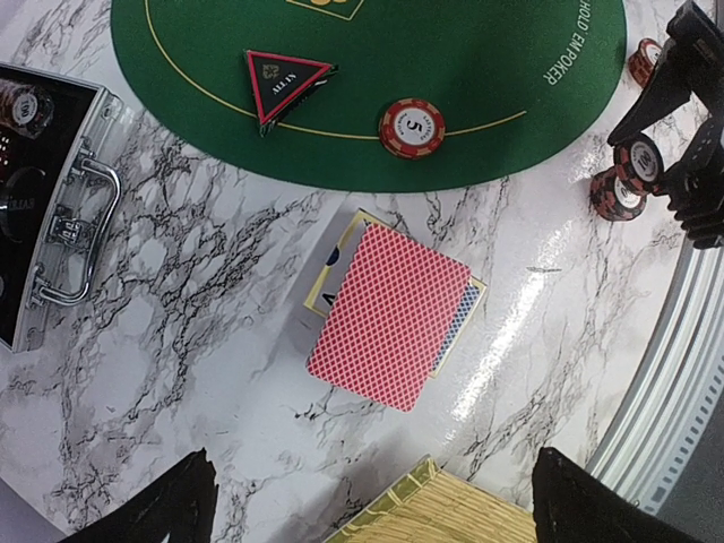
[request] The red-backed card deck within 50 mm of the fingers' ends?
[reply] No.
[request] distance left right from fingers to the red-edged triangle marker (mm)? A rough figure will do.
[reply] Left 58 mm.
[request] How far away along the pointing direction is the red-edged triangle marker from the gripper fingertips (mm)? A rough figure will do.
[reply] Roughly 195 mm.
